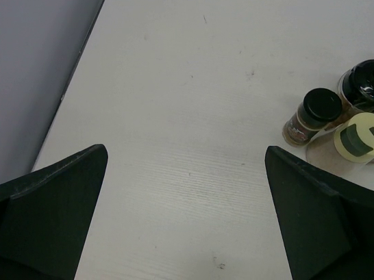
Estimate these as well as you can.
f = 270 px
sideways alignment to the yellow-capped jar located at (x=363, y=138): Right by 17.3 centimeters.
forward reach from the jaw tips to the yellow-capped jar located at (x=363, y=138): 7.3 centimeters.
